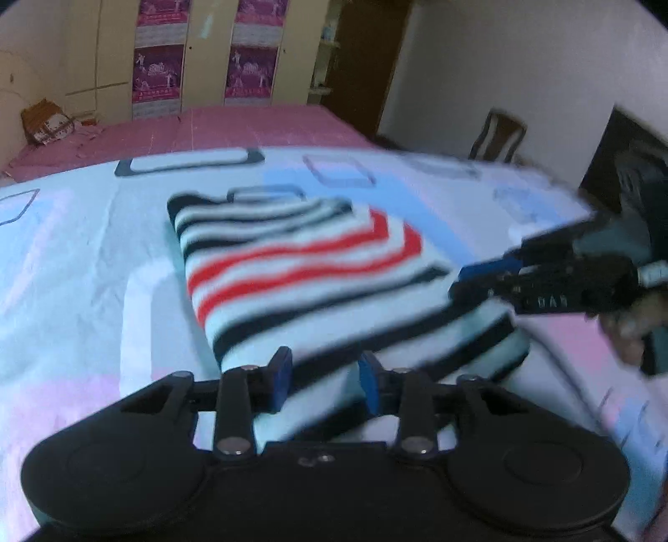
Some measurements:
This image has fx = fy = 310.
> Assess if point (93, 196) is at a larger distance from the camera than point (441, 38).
no
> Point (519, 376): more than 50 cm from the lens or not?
no
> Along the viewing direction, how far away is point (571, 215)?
65 cm
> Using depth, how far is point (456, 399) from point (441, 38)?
329 cm
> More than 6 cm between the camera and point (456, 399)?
yes
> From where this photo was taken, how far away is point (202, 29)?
151 cm
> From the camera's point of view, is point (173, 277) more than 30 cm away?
no
